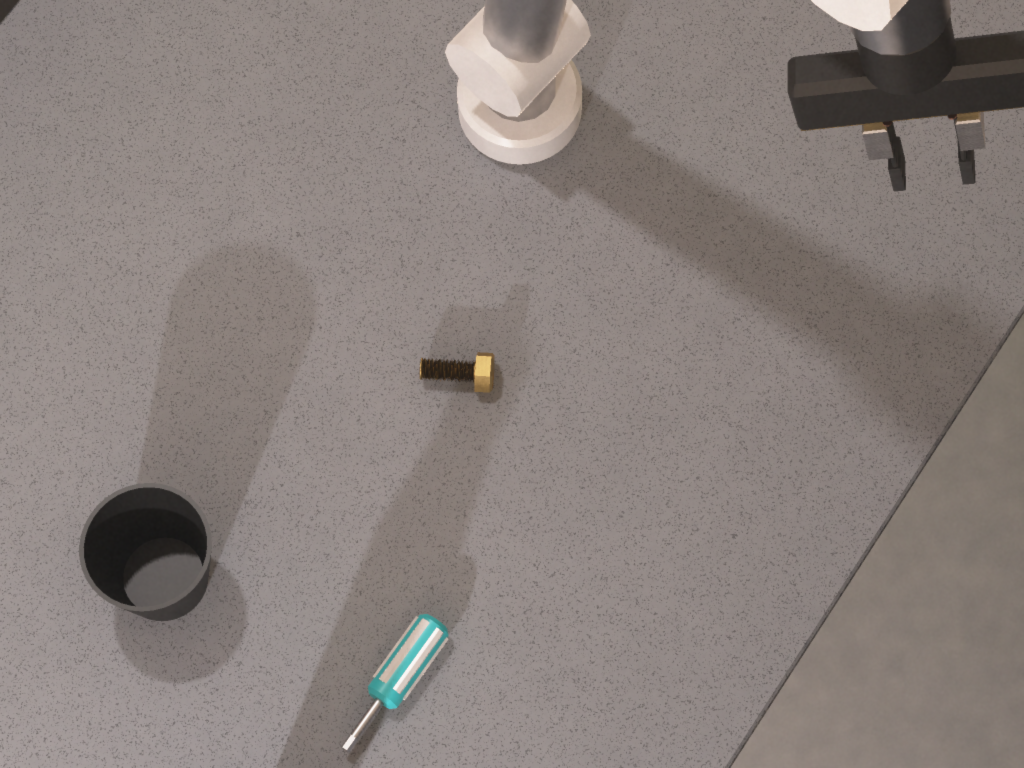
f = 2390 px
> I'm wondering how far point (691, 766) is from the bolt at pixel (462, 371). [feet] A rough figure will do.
1 ft.
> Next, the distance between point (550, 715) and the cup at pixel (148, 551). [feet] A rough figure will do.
1 ft.
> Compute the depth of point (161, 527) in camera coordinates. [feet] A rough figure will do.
5 ft.
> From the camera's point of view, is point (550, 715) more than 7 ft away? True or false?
False.
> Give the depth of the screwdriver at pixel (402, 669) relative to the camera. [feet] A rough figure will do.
5 ft.
